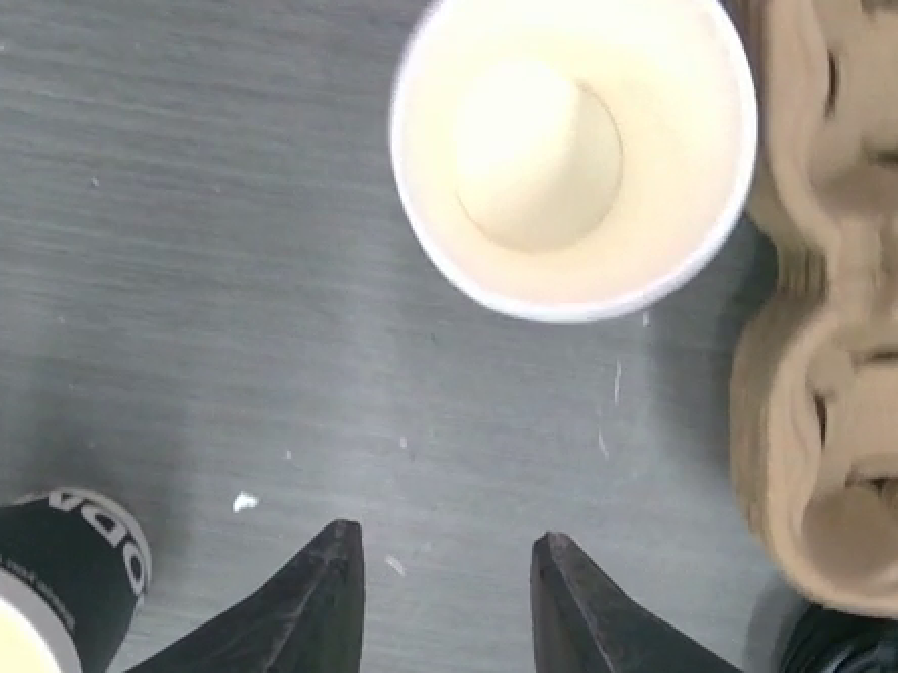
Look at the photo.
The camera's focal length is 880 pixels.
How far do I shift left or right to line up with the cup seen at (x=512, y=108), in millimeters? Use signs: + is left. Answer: -21
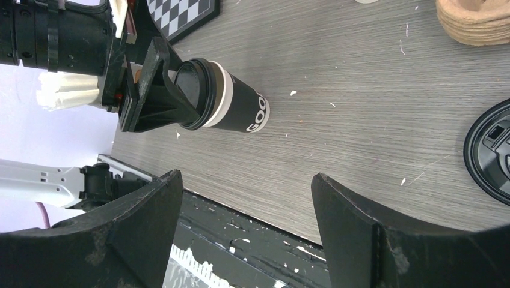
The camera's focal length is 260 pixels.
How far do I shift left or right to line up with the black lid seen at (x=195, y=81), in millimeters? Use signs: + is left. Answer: +62
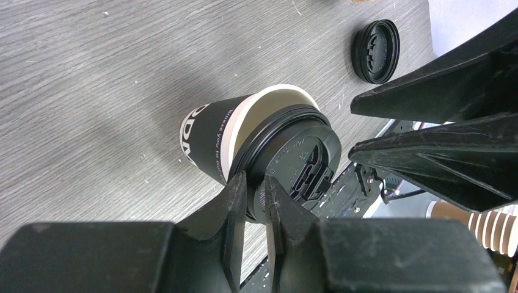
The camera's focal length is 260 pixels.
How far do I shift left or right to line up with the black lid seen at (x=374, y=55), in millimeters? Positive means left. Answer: -178
